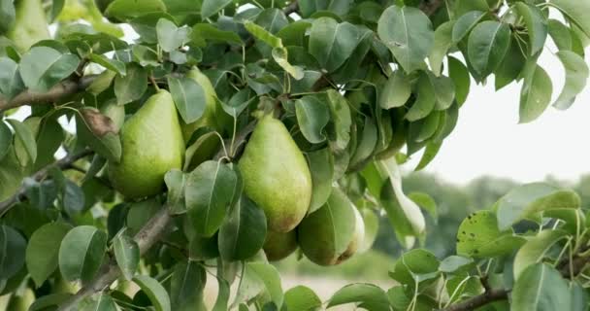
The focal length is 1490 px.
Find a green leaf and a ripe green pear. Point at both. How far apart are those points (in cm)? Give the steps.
Green leaf: pixel (533, 202), depth ≈ 115.9 cm
Ripe green pear: pixel (277, 175), depth ≈ 131.7 cm
Gap across the image ≈ 20.2 cm
Depth gap = 131.7 − 115.9 = 15.8 cm
Total distance = √(gap across the image² + depth gap²) = √(20.2² + 15.8²) = 25.6 cm
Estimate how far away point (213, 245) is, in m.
1.34
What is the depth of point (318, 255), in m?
1.44
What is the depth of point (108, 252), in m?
1.32
